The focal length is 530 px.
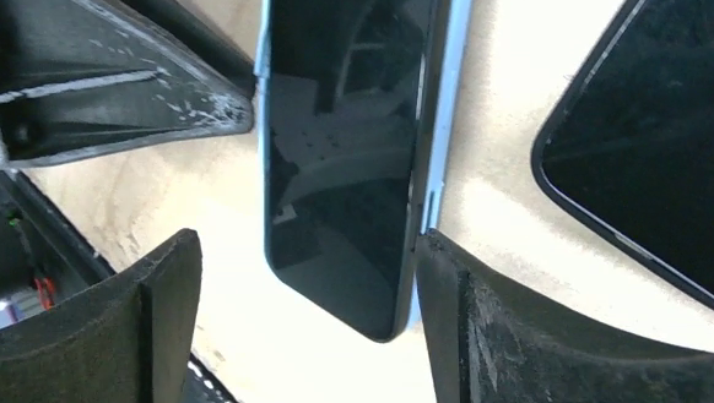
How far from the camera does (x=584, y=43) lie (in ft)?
0.487

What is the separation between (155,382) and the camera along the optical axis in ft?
0.339

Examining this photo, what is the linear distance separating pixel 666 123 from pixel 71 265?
0.347 m

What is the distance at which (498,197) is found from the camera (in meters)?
0.176

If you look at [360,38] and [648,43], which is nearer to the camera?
[648,43]

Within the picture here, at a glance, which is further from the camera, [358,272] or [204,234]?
[204,234]

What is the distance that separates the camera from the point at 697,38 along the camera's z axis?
126 mm

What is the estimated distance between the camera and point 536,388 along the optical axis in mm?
72

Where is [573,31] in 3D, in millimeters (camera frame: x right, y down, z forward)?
(59, -47, 149)

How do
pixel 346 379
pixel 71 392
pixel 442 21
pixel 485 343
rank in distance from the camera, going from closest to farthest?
1. pixel 71 392
2. pixel 485 343
3. pixel 442 21
4. pixel 346 379

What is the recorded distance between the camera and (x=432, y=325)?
13.2 cm

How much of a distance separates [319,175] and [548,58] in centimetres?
8.5

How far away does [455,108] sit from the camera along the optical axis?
0.172 m

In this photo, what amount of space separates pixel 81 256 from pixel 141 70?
0.783 feet

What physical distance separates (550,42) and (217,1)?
136 mm

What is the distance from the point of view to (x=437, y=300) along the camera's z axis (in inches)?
4.94

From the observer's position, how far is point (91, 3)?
144 mm

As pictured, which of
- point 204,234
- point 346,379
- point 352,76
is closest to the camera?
point 352,76

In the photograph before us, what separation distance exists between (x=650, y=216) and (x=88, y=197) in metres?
0.311

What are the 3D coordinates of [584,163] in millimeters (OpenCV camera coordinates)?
(61, -10, 148)

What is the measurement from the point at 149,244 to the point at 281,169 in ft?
0.460

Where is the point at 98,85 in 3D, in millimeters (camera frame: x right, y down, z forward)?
(-81, -36, 159)

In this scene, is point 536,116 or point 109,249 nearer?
point 536,116
